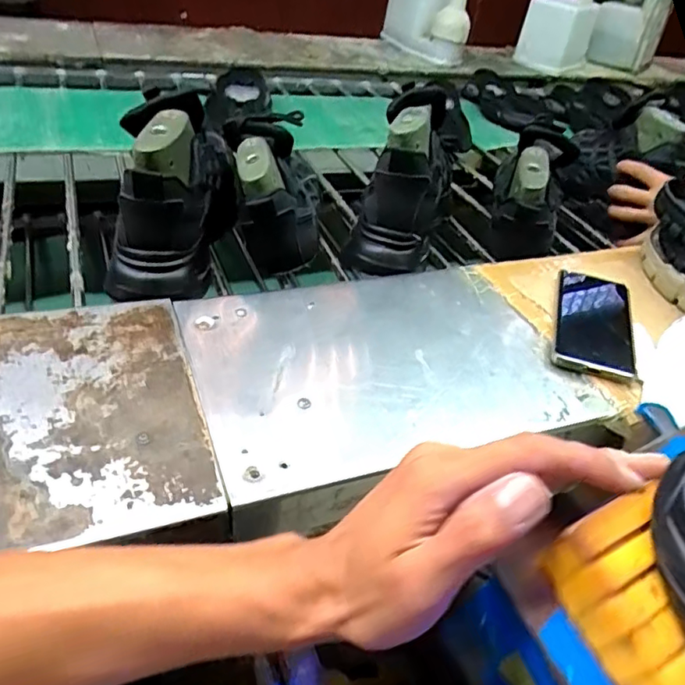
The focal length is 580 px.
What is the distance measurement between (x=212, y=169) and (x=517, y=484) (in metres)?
0.510

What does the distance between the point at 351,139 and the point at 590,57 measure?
0.856m

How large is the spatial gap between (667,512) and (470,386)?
275 mm

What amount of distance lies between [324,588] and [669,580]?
5.48 inches

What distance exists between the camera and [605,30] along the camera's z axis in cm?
148.2

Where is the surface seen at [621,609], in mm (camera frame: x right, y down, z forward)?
(102, 98, 213)

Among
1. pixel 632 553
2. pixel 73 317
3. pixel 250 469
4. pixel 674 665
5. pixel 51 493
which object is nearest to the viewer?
pixel 674 665

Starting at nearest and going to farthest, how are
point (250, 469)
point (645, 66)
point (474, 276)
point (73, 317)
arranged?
point (250, 469)
point (73, 317)
point (474, 276)
point (645, 66)

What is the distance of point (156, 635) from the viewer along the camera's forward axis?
10.20 inches

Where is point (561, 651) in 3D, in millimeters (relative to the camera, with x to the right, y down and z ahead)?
(84, 119, 222)

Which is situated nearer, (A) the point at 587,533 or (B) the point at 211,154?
(A) the point at 587,533

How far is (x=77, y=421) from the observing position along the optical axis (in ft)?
1.341

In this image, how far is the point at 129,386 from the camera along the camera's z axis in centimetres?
44.3

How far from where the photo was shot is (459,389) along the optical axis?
19.39 inches

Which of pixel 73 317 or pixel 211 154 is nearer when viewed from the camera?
pixel 73 317

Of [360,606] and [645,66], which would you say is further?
[645,66]

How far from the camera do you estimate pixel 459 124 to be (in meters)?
1.044

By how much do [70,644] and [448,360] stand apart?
1.170 feet

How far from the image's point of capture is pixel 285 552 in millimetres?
278

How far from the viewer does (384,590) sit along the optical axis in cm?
23.0

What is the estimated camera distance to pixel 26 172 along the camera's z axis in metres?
1.228

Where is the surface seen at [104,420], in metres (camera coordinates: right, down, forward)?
(-0.169, 0.055, 0.413)

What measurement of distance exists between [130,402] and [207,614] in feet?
0.696
